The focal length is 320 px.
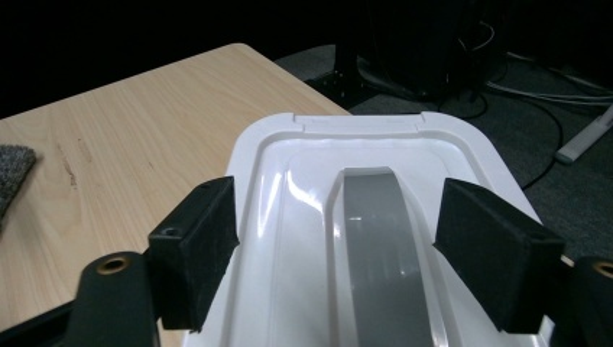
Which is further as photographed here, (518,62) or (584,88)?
(518,62)

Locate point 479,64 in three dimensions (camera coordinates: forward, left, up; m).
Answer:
(1.586, -0.878, 0.554)

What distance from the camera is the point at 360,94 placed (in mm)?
1682

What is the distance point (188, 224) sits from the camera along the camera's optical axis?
0.071m

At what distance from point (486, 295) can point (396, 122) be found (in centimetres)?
16.1

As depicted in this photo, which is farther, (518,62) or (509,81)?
(518,62)

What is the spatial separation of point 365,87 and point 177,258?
1753 mm

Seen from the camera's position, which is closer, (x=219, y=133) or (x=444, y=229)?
(x=444, y=229)

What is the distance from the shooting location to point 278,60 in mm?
1546

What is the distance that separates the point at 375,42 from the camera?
152.0 cm

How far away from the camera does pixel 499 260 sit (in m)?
0.074

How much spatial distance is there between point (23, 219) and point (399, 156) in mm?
383

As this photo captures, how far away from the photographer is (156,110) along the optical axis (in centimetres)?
45.7

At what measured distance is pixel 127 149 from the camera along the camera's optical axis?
0.400m

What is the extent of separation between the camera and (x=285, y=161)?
0.672 ft

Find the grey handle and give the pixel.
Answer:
(379, 246)

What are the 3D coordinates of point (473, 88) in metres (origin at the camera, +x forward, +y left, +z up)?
(1.624, -0.867, 0.439)

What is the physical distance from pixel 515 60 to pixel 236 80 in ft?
6.735
